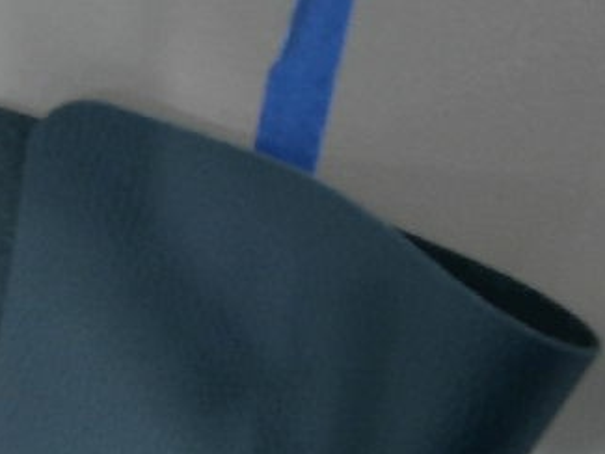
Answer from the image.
Q1. Figure out whether pixel column 51, row 335 or pixel column 585, row 203 is nearer the camera.
A1. pixel column 585, row 203

Q2. Give me the range from the camera to pixel column 520, row 54. Use metres. Number only.
A2. 0.124

Q3. Distance of pixel column 53, row 69 from the lens (metres)? Number only.
A3. 0.136

Q4. need distance pixel column 328, row 382 to pixel column 330, row 309
Use metres. Number only.
A4. 0.012

